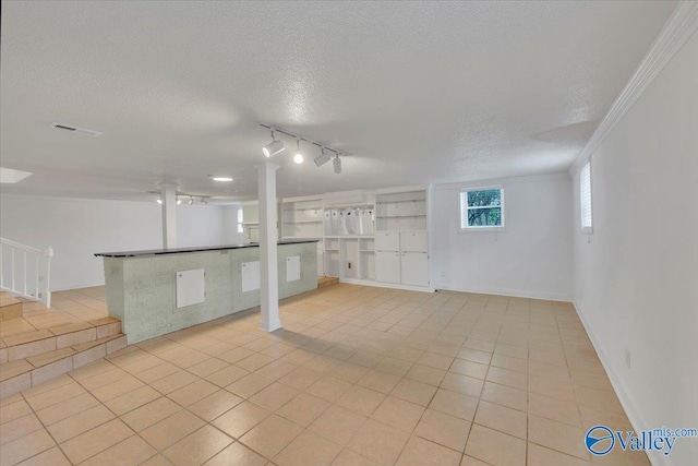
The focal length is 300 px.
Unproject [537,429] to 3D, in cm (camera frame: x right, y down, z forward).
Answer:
(130, 135, 204)

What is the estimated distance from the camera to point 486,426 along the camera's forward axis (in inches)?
81.9

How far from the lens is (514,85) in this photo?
6.34 feet

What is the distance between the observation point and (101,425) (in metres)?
2.13

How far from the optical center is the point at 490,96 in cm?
208

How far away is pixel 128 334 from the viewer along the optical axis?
356cm

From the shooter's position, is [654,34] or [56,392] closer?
[654,34]

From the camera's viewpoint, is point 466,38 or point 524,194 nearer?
point 466,38

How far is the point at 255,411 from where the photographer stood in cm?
226

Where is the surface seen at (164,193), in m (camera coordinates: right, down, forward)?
(-3.51, -0.75, 5.61)

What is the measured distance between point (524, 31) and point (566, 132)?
6.65 ft

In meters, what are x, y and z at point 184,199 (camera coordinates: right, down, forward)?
(-4.02, -0.83, 7.25)

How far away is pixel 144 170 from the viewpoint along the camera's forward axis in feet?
14.0

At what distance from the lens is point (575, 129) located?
2832mm

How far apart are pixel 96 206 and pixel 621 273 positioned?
9655 mm

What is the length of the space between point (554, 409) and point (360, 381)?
1521 millimetres

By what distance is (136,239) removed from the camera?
7.90 meters

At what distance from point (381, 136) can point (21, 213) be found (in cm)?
786

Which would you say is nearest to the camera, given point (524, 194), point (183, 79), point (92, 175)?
point (183, 79)

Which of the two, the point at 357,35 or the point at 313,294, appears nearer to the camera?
the point at 357,35

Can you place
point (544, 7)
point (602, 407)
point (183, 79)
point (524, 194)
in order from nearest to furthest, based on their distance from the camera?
point (544, 7)
point (183, 79)
point (602, 407)
point (524, 194)

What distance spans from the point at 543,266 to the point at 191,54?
595cm

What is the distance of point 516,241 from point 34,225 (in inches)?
389
